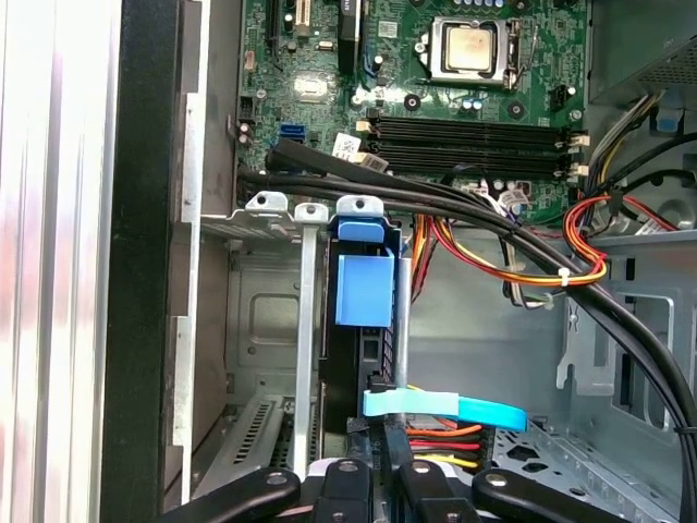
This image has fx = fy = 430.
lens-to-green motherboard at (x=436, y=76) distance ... 0.30 m
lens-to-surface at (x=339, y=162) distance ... 0.23 m
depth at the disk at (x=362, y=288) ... 0.16 m
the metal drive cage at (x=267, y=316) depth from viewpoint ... 0.31 m
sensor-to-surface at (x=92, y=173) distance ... 0.31 m
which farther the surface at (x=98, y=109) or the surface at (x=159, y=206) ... The surface at (x=98, y=109)
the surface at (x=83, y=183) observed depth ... 0.31 m
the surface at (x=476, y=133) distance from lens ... 0.30 m
